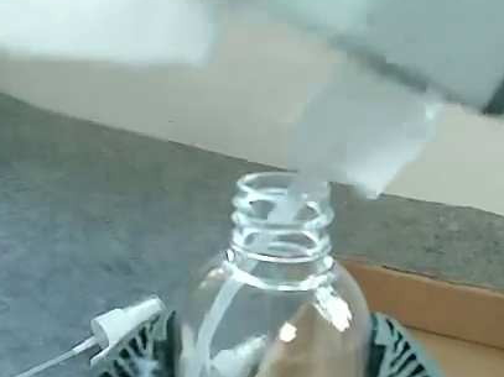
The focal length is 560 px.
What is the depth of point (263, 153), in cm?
55.7
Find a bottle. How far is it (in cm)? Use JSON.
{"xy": [271, 326], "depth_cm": 10.5}
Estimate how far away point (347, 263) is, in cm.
35.4
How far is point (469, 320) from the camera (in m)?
0.340
